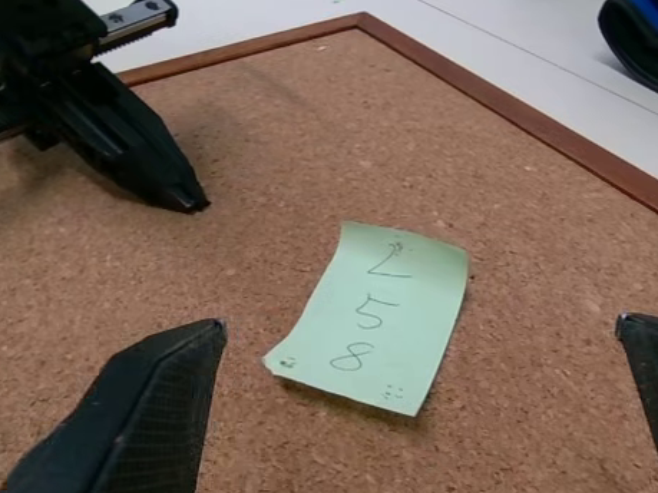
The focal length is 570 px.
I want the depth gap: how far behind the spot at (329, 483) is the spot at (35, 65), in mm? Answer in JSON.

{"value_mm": 79}

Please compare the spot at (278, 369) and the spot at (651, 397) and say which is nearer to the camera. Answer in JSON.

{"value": "spot at (651, 397)"}

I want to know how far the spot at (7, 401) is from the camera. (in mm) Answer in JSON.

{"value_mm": 175}

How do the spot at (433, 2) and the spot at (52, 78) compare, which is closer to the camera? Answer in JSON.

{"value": "spot at (52, 78)"}

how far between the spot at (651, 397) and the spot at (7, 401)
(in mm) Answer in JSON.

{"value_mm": 176}

